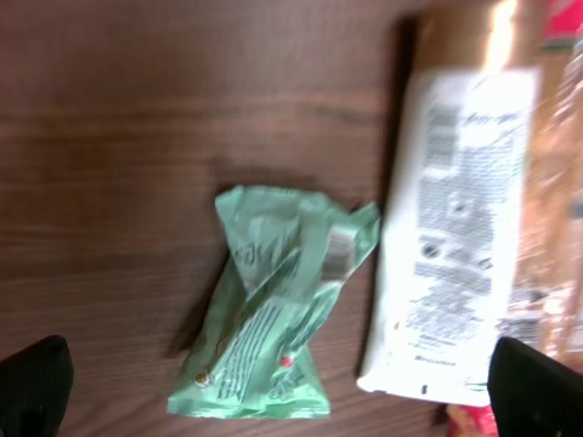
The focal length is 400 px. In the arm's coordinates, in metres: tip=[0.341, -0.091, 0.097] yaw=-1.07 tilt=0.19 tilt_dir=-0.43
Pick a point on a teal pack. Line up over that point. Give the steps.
Teal pack: at (301, 243)
Spot straight below the gripper: (242, 226)
Offset right in the picture ≈ 0.027 m
Offset up in the picture ≈ -0.008 m
Picture right, in the arm's axes = (cos(yaw), sin(yaw)) = (cos(-1.07), sin(-1.07)) = (0.480, -0.877)
Picture up, in the arm's axes = (-sin(yaw), cos(yaw)) = (0.877, 0.480)
Move = offset right * picture right + offset up * picture up = 0.027 * (0.480, -0.877) + (-0.008) * (0.877, 0.480) = (0.006, -0.028) m
Goal = tip + move = (0.341, -0.091) + (0.006, -0.028) = (0.347, -0.119) m
Distance to move = sqrt(0.006^2 + (-0.028)^2) = 0.029 m
Lined up before moving (within 0.02 m)? 0.029 >= 0.02, so no
